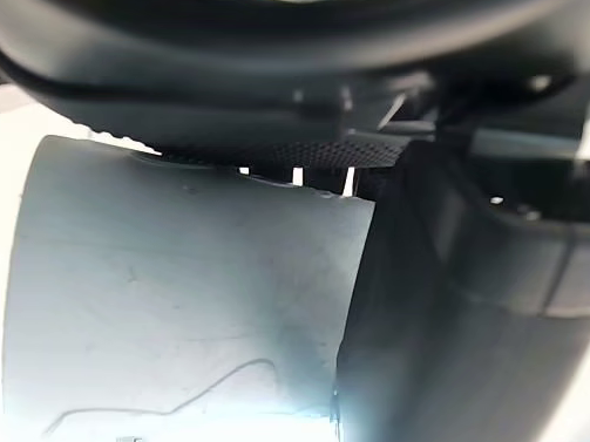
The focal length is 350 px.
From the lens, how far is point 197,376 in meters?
0.073

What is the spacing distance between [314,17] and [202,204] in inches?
1.83

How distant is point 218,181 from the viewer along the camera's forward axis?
8.1 cm

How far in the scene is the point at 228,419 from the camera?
0.074 meters

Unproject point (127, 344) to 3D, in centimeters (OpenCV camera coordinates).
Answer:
(-3.5, 2.6, 7.1)

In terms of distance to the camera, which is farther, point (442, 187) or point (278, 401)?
point (278, 401)

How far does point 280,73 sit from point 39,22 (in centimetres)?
3.1

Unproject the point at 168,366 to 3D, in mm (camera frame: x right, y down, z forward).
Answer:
(-27, 31, 72)

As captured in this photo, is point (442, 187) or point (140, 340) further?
point (140, 340)

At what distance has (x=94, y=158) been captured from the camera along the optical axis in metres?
0.077

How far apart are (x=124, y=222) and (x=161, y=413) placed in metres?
0.043

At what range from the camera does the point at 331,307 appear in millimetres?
82

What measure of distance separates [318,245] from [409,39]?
0.047 meters

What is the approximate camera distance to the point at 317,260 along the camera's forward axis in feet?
0.268

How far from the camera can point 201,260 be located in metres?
0.076

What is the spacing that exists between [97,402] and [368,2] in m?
0.086

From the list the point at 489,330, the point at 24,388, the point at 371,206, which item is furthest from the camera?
the point at 371,206

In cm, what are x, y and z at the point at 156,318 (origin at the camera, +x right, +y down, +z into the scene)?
(-3.0, 2.1, 7.3)

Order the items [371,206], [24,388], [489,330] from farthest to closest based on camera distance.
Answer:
[371,206] → [24,388] → [489,330]

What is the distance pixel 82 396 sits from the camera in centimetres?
7.0

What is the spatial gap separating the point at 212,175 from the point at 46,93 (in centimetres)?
3.3

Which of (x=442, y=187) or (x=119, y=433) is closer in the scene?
(x=442, y=187)

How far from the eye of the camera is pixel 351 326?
67mm
